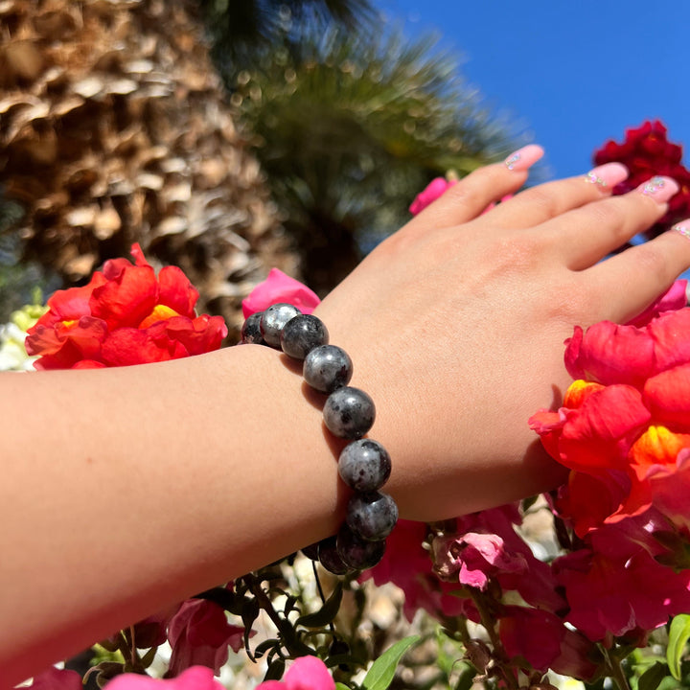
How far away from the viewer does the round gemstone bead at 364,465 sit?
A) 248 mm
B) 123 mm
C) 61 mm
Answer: A) 248 mm
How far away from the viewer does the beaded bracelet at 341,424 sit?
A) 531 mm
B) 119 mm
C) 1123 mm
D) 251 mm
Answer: D) 251 mm
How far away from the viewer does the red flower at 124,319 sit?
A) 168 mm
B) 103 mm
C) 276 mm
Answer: C) 276 mm
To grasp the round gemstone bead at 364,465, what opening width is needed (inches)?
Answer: 0.5 in
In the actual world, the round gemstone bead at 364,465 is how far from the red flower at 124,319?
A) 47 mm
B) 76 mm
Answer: B) 76 mm
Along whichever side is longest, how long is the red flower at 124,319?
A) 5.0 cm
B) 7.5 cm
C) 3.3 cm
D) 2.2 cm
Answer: A) 5.0 cm
